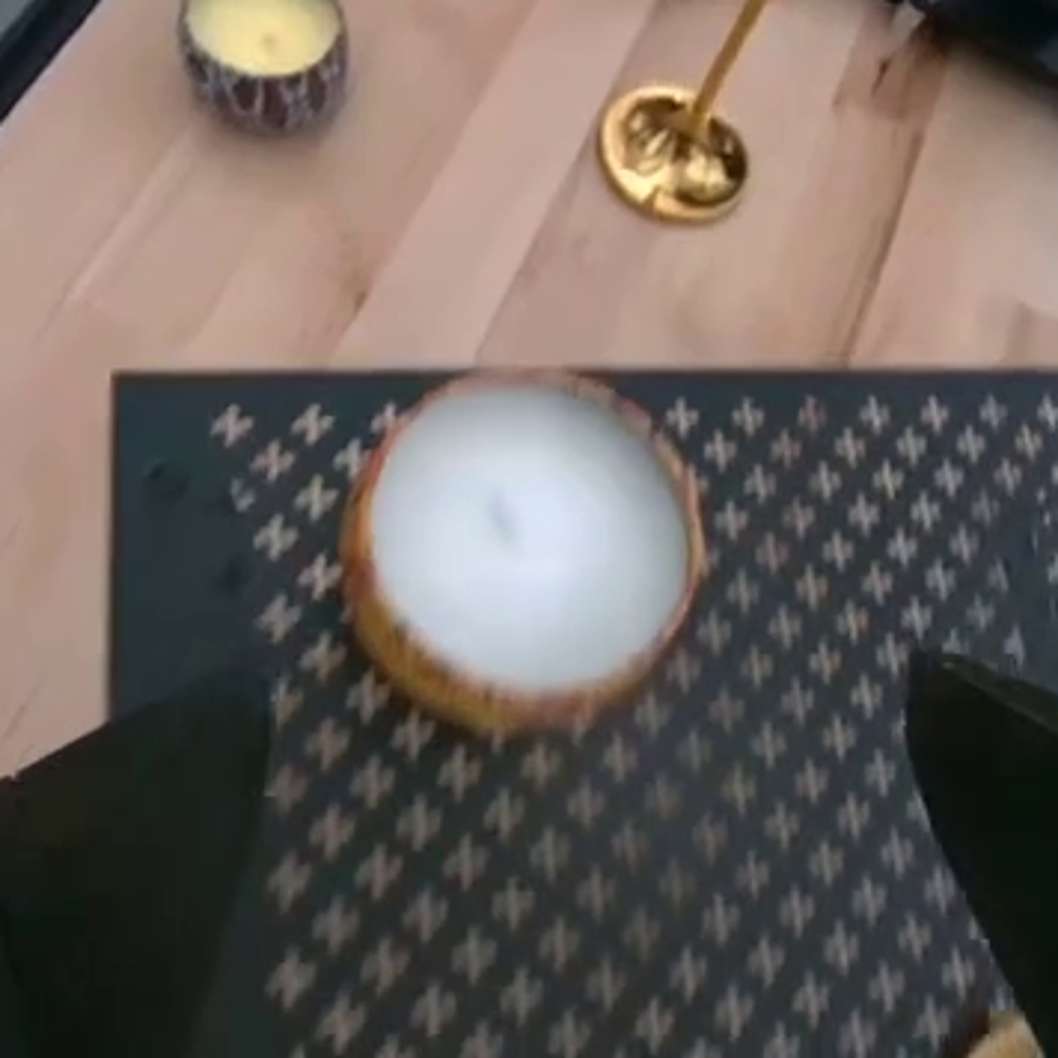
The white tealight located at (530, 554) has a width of 0.055 metres.
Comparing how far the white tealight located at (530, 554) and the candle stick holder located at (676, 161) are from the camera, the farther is the candle stick holder.
